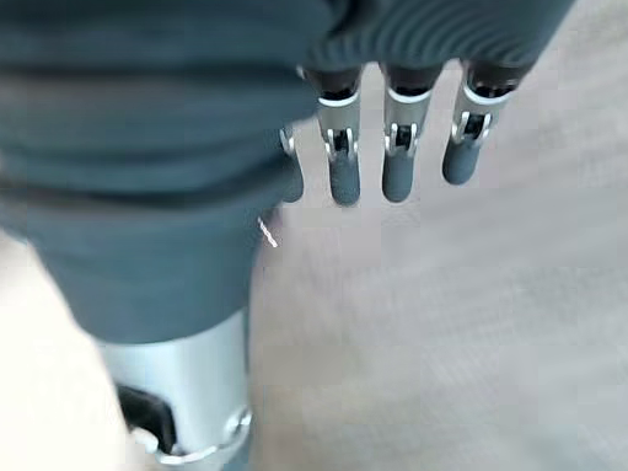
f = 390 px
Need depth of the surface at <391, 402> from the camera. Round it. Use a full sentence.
From where the picture was taken, the surface at <391, 402> is about 0.60 meters away.

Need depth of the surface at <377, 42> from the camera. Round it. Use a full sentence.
From where the picture was taken, the surface at <377, 42> is about 0.10 meters away.

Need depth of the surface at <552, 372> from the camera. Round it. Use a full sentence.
From where the picture was taken, the surface at <552, 372> is about 0.55 meters away.

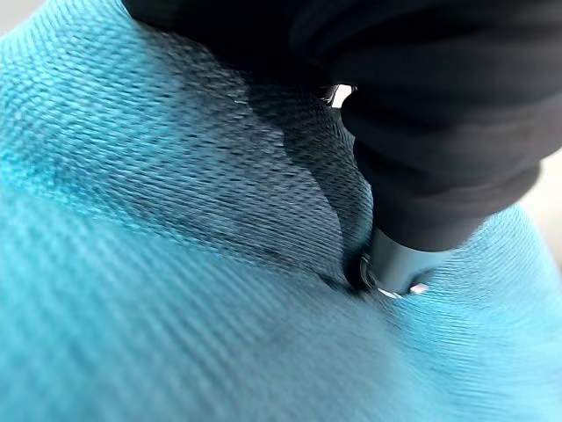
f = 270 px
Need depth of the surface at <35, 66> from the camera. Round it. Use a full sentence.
From where the picture was taken, the surface at <35, 66> is about 0.07 meters away.

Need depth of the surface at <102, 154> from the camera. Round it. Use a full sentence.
From where the picture was taken, the surface at <102, 154> is about 0.07 meters away.

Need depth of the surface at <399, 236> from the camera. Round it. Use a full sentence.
From where the picture was taken, the surface at <399, 236> is about 0.07 meters away.

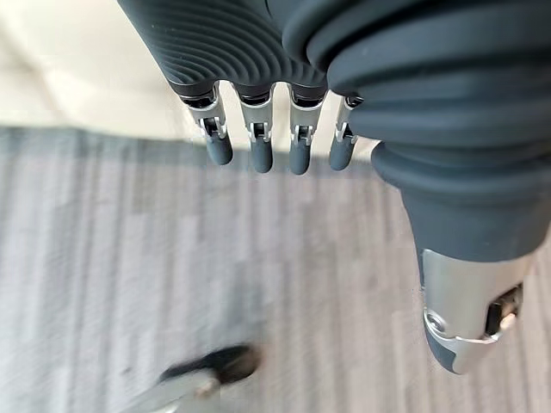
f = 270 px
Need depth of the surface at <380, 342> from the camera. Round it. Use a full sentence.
From where the picture was taken, the surface at <380, 342> is about 0.65 meters away.

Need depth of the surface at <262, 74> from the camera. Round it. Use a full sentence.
From where the picture was taken, the surface at <262, 74> is about 0.09 meters away.

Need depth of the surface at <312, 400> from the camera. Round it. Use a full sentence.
From where the picture was taken, the surface at <312, 400> is about 0.59 meters away.

